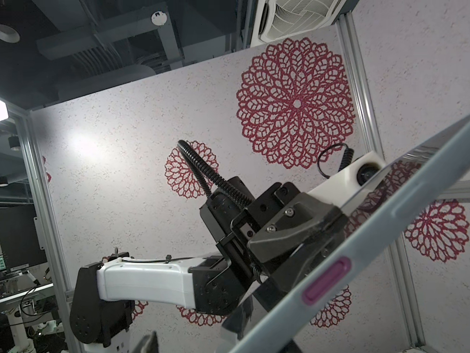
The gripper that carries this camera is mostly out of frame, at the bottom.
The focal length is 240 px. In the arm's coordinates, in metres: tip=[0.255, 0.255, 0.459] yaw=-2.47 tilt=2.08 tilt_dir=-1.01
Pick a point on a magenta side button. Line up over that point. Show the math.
Magenta side button: pixel (338, 269)
Going straight down, the gripper lands at: (215, 348)
Offset right in the picture: about 0.048 m
Offset up in the picture: about -0.013 m (as if seen from straight overhead; perspective puts the point's pixel above the landing spot)
Picture right, in the arm's axes = (cos(yaw), sin(yaw)) = (cos(-2.47), sin(-2.47)) = (-0.783, -0.622)
Picture up, in the arm's axes = (-sin(yaw), cos(yaw)) = (0.622, -0.783)
Move = offset right * picture right + offset up * picture up = 0.048 * (-0.783, -0.622) + (-0.013) * (0.622, -0.783) = (-0.046, -0.020) m
Goal = tip + move = (0.255, 0.255) + (-0.046, -0.020) = (0.209, 0.235) m
Distance to move = sqrt((-0.046)^2 + (-0.020)^2) = 0.050 m
Lined up already (within 0.02 m)? 0.050 >= 0.02, so no
